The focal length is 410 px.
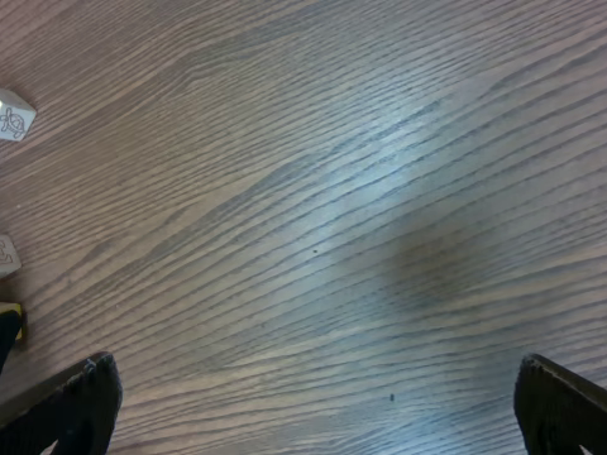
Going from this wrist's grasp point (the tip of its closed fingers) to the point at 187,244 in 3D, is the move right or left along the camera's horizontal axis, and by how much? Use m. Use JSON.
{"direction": "left", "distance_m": 0.088}

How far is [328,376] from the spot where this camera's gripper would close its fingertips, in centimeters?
20.3

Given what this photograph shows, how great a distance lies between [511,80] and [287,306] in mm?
206

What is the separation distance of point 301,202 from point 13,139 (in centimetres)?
24.0

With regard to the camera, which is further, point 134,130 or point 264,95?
point 134,130

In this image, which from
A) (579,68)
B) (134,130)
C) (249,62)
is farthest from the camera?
(134,130)

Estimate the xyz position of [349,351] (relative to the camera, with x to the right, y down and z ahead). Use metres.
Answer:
(0.032, 0.085, 0.281)

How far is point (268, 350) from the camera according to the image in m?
0.295

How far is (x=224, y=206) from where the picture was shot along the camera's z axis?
0.973ft

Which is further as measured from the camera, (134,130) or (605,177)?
(134,130)

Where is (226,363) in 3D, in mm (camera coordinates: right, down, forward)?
(-56, 100, 303)

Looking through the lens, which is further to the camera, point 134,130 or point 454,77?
point 134,130

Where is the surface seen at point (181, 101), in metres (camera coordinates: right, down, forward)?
(-0.089, -0.091, 0.300)

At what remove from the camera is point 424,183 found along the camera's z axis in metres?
0.262

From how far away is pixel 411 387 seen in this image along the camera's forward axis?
0.272 m

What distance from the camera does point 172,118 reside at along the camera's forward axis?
30.2cm

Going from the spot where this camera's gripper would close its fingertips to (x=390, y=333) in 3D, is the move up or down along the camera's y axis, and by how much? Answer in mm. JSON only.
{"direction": "down", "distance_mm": 36}

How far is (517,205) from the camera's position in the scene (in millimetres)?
249

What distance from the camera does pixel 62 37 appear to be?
0.321 m

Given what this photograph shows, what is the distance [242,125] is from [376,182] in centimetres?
10.2

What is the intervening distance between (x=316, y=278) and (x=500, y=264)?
11.9 cm

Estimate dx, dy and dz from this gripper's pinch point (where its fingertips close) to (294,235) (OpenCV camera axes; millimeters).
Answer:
(-9, -29, 190)

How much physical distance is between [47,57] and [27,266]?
0.553ft

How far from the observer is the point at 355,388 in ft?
0.922

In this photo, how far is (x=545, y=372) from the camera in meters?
0.082

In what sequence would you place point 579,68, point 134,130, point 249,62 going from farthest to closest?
point 134,130
point 249,62
point 579,68

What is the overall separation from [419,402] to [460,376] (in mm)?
33
